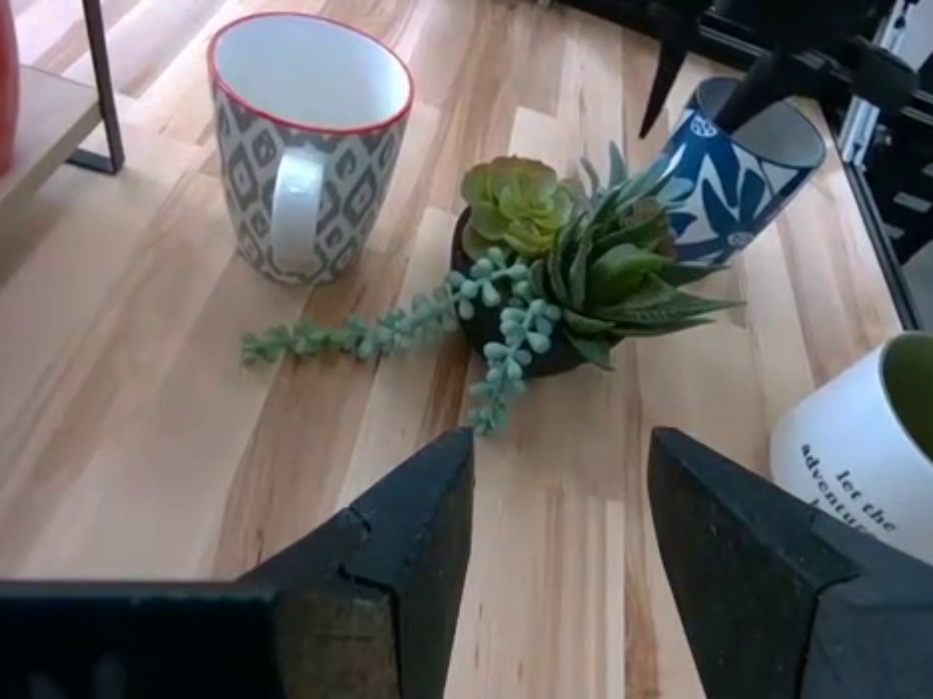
Give the along-axis distance from the fingertip plane to the grey-patterned white mug at column 310, row 82.
23.4 cm
Using the camera on my hand, how far up or down is the grey-patterned white mug at column 310, row 82 from where I point?
up 6.8 cm
Must the end effector translate rightward to align with the grey-patterned white mug at column 310, row 82?
no
